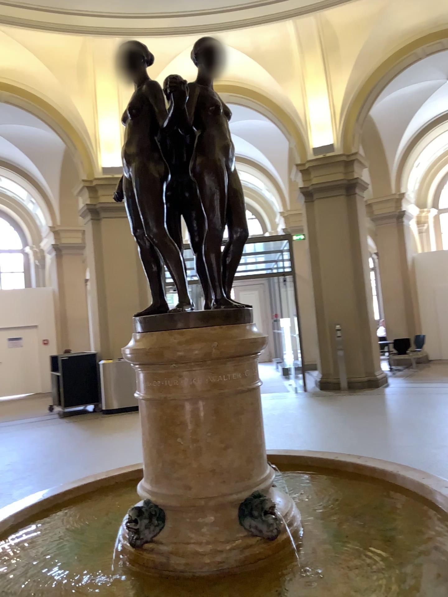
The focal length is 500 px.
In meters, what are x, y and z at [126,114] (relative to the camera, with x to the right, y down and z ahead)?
(-0.35, -0.64, 1.74)

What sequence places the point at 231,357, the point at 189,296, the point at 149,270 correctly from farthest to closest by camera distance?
the point at 189,296
the point at 149,270
the point at 231,357

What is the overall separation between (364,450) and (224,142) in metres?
1.63

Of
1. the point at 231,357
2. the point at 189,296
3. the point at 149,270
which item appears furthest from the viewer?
the point at 189,296

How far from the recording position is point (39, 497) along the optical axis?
7.24 ft

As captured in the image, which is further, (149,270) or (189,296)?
(189,296)

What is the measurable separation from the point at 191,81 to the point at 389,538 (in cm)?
179

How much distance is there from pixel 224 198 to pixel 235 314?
0.42 m

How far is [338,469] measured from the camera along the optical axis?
7.84 ft

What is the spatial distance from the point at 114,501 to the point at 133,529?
2.72ft

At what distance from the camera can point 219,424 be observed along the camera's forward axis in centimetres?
162

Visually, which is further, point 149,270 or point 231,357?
point 149,270

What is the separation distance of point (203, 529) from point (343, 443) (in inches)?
52.1

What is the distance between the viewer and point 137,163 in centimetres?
171

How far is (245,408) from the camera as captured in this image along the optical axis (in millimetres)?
1670

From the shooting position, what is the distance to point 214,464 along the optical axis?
5.26 ft

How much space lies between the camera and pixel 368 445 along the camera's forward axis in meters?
2.56

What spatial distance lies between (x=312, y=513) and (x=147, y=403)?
88 centimetres

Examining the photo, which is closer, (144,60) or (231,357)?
(231,357)

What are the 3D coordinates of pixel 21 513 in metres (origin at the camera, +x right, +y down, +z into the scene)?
(-0.86, 0.91, 2.10)

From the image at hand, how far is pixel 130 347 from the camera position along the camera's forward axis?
1.68m

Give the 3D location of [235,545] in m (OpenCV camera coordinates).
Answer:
(0.03, 0.76, 1.51)

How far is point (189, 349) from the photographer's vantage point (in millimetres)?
1592
